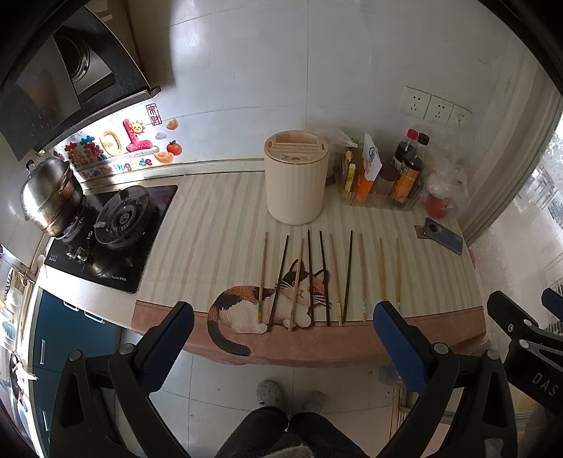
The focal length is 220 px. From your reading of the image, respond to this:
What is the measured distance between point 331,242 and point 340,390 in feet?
2.946

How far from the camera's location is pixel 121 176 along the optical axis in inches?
26.49

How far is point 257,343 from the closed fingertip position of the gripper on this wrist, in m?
0.327

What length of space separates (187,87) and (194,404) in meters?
1.400

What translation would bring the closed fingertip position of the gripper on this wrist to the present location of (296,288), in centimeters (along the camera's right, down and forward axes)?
(2.6, 7.3, 33.1)

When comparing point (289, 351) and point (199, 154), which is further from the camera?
point (199, 154)

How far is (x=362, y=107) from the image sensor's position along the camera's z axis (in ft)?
1.533

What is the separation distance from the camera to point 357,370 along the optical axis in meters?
0.968

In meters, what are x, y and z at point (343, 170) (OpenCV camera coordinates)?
(0.158, -0.182, 0.541)

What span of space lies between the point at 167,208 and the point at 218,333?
1.367 feet

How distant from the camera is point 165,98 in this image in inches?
17.51

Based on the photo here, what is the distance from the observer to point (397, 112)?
45.8cm

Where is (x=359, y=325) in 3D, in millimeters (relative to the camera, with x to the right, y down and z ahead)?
(160, 185, 416)

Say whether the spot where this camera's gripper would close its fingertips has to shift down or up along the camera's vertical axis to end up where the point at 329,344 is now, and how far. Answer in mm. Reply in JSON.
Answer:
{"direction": "down", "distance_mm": 180}

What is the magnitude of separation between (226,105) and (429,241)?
0.683 m

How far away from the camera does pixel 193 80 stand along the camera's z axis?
16.23 inches

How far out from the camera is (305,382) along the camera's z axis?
944 mm

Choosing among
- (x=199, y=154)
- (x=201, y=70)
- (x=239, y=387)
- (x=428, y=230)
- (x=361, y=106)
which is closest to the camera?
(x=201, y=70)

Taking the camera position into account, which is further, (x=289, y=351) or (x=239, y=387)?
(x=239, y=387)

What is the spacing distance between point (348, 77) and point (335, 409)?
1366 millimetres

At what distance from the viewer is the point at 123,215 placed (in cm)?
56.3

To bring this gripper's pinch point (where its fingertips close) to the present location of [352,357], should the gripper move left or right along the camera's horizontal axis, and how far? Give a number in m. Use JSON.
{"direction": "right", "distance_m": 0.141}

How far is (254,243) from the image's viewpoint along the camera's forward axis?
1.725 ft

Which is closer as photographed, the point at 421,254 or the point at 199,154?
the point at 421,254

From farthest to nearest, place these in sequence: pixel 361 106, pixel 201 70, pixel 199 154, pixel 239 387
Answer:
pixel 239 387 > pixel 199 154 > pixel 361 106 > pixel 201 70

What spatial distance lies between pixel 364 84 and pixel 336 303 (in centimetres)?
53.0

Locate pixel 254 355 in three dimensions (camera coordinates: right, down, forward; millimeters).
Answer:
(-61, 235, 387)
